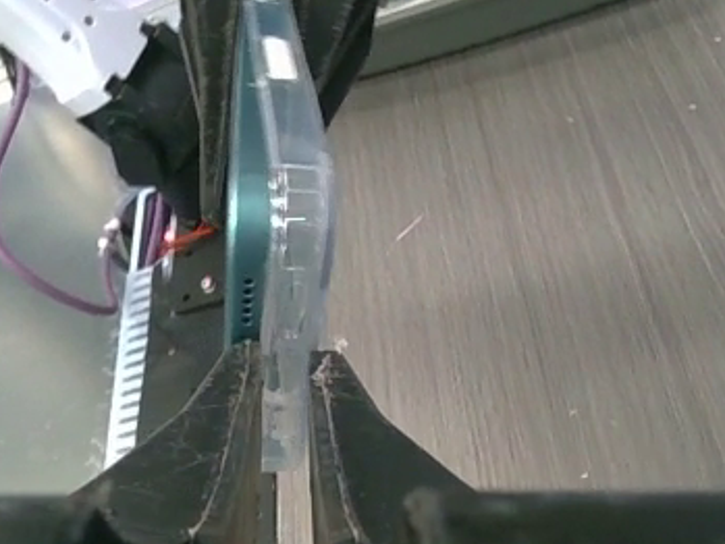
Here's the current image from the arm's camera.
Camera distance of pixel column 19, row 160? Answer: 77.6 cm, roughly.
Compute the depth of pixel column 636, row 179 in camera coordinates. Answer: I'd say 49.4 cm.
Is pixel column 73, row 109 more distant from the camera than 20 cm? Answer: yes
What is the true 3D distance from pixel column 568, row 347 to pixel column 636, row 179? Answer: It comes to 11.6 cm.
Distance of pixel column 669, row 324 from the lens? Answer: Pixel column 669, row 324 sits about 43.9 cm away.
